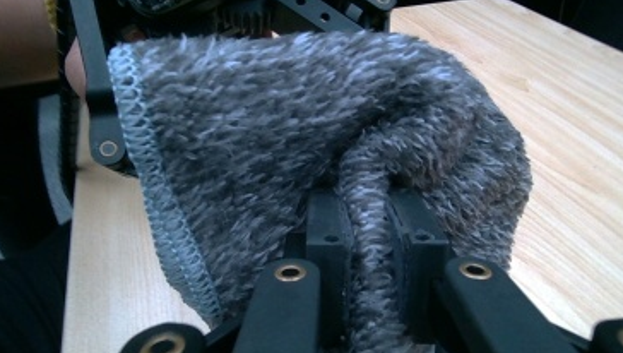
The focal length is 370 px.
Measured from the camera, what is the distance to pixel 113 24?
0.416ft

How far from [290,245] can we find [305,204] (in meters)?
0.010

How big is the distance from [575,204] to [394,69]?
250 millimetres

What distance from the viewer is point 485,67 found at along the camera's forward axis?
0.411 meters

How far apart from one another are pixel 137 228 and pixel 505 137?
228 mm

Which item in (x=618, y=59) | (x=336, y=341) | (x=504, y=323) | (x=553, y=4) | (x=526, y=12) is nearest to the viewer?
(x=504, y=323)

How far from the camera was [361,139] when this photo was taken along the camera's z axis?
3.47 inches

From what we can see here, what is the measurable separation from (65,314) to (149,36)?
0.162 metres

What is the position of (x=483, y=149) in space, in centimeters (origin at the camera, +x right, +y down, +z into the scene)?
(4.4, -0.7, 9.3)

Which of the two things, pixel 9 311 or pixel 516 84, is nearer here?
pixel 9 311

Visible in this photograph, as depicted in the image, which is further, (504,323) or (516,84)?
(516,84)

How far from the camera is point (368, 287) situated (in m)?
0.080

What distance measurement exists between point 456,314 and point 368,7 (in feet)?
0.377

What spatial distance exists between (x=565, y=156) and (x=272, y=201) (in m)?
0.306

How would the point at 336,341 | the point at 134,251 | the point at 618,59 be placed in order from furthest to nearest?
the point at 618,59 > the point at 134,251 > the point at 336,341

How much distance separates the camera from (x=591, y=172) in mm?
284

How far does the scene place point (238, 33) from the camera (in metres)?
0.137

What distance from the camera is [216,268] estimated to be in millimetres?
84

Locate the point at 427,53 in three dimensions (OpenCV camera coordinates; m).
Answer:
(0.027, -0.028, 0.086)

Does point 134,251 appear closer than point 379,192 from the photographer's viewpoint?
No

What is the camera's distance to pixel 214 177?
80mm

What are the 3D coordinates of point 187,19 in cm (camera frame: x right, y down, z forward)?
(-4.1, -5.1, 12.5)

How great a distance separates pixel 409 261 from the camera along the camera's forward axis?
72 millimetres
